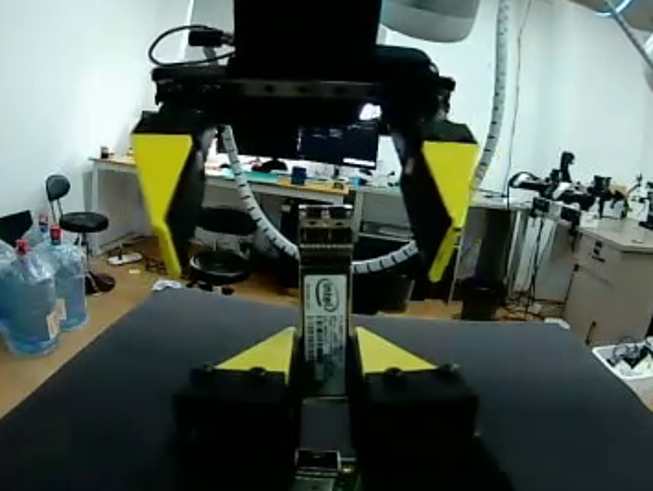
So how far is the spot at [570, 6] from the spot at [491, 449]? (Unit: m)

3.39

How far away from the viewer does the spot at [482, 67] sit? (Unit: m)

2.64

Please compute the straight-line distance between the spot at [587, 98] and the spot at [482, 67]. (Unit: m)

0.94

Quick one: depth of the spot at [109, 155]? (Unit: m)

2.44

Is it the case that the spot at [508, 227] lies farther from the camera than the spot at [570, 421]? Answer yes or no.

yes

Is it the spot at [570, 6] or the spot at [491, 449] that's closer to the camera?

spot at [491, 449]

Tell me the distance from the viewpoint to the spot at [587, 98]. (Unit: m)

2.45

